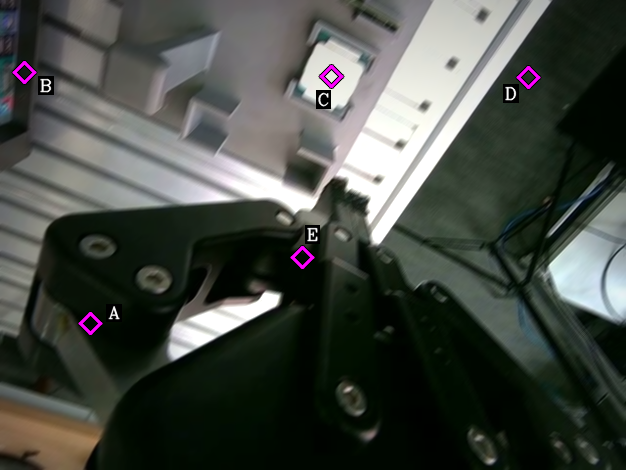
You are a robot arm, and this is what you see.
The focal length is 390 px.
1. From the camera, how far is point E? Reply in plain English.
4.4 inches, roughly.
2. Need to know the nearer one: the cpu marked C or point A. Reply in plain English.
Point A is closer.
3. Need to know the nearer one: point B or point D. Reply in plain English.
That would be point B.
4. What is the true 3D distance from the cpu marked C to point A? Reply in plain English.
Close to 11.2 inches.
